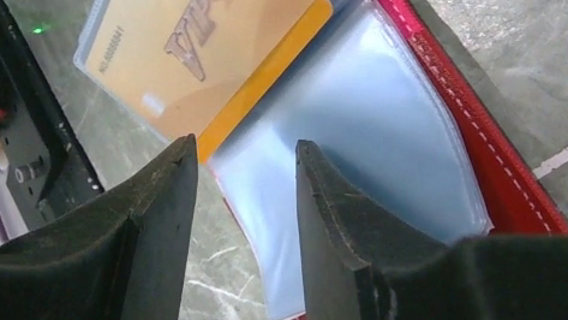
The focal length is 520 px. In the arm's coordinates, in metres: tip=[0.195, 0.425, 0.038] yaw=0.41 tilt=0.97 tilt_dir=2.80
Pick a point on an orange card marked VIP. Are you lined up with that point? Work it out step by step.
Orange card marked VIP: at (214, 17)
Going straight down, the gripper lands at: (265, 142)
Gap right in the picture ≈ -0.006 m
Gap up in the picture ≈ 0.037 m
Picture right, in the arm's axes = (cos(yaw), sin(yaw)) = (cos(0.41), sin(0.41)) = (0.917, 0.399)
Picture up, in the arm's axes = (-sin(yaw), cos(yaw)) = (-0.399, 0.917)
Move = gap right · picture right + gap up · picture up = -0.006 · (0.917, 0.399) + 0.037 · (-0.399, 0.917) = (-0.020, 0.032) m
New position = tip + move = (0.195, 0.425) + (-0.020, 0.032) = (0.175, 0.457) m
Length of the move = √((-0.020)² + 0.032²) = 0.038 m
Lined up (within 0.02 m)? 0.038 ≥ 0.02, so no
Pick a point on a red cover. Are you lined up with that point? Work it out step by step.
Red cover: at (521, 207)
Going straight down, the gripper lands at: (265, 142)
Gap right in the picture ≈ 0.067 m
Gap up in the picture ≈ -0.001 m
Picture right, in the arm's axes = (cos(yaw), sin(yaw)) = (cos(0.41), sin(0.41)) = (0.917, 0.399)
Picture up, in the arm's axes = (-sin(yaw), cos(yaw)) = (-0.399, 0.917)
Move = gap right · picture right + gap up · picture up = 0.067 · (0.917, 0.399) + (-0.001) · (-0.399, 0.917) = (0.062, 0.026) m
New position = tip + move = (0.195, 0.425) + (0.062, 0.026) = (0.257, 0.451) m
Length of the move = √(0.062² + 0.026²) = 0.067 m
Lined up (within 0.02 m)? 0.067 ≥ 0.02, so no
